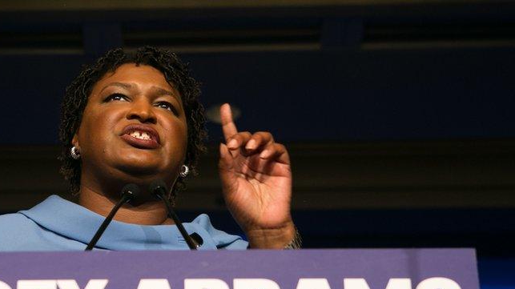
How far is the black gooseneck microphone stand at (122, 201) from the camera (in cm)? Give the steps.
Edge pixels: (134, 184), (91, 250)
Real span ≈ 9.1 cm
Apparent span = √((134 - 91)² + (250 - 184)²) = 79 px
Focal length ≈ 3830 px
Distance from the camera = focal length · real span / apparent span = 3830 · 9.1 / 79 = 441.2 cm
